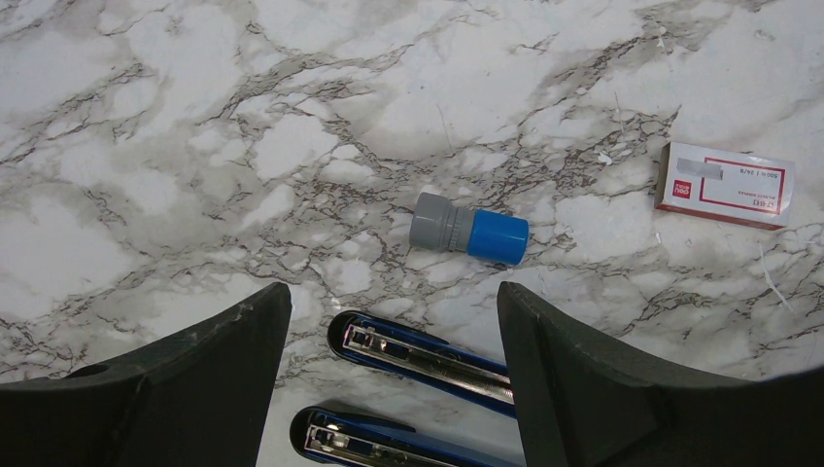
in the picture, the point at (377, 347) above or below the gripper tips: Below
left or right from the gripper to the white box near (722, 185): Right
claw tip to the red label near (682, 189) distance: 192 mm
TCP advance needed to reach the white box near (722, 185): 95 mm
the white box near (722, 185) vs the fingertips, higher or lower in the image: Higher
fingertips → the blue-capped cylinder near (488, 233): 99 mm
